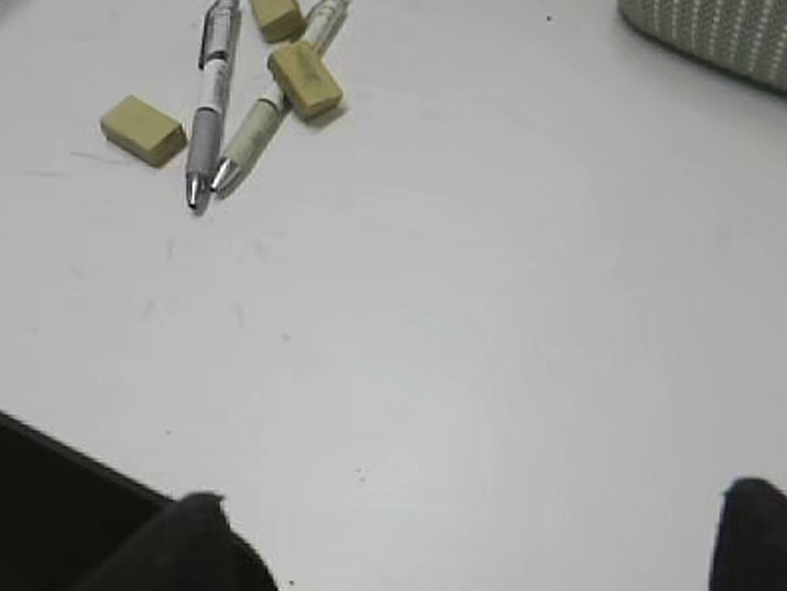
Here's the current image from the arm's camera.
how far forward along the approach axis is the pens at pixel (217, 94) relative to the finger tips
Around 37.3 centimeters to go.

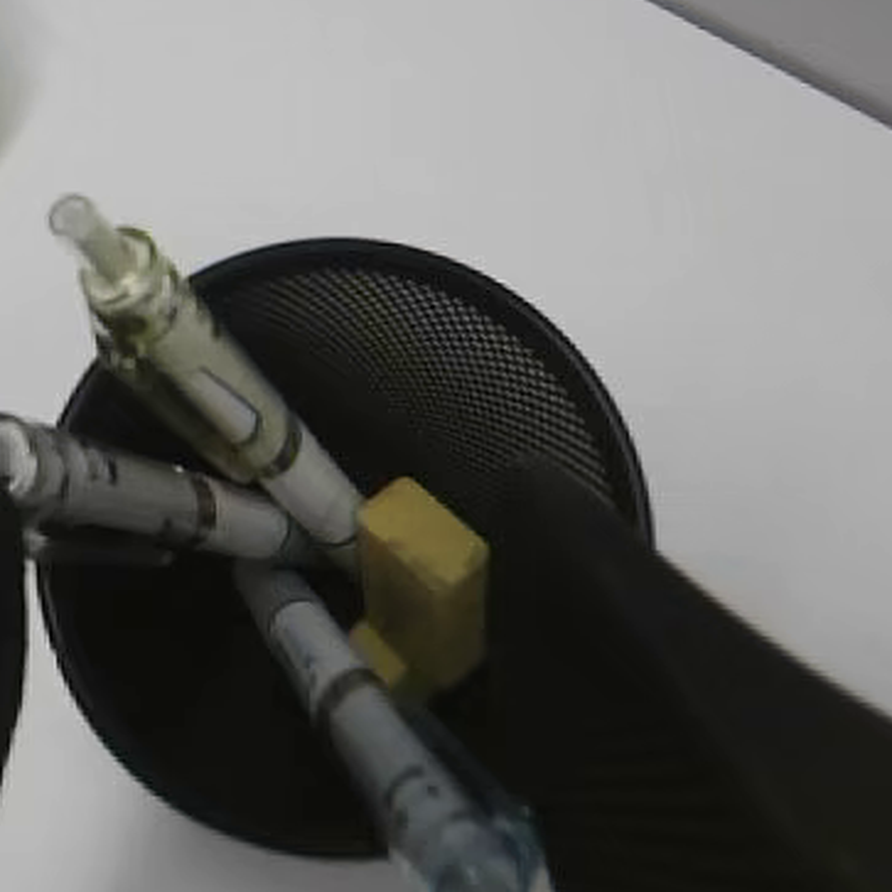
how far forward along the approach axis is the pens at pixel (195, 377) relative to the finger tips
Around 4.0 centimeters to go.

